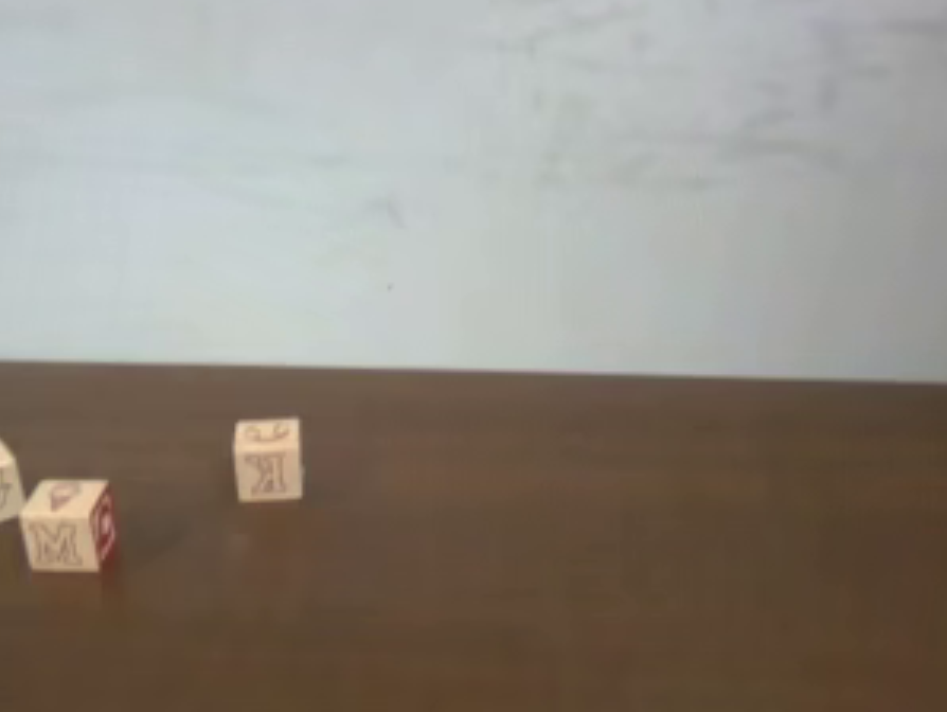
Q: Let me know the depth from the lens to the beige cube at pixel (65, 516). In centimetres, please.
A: ~43.0 cm.
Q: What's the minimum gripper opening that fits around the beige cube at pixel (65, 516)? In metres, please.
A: ~0.038 m.
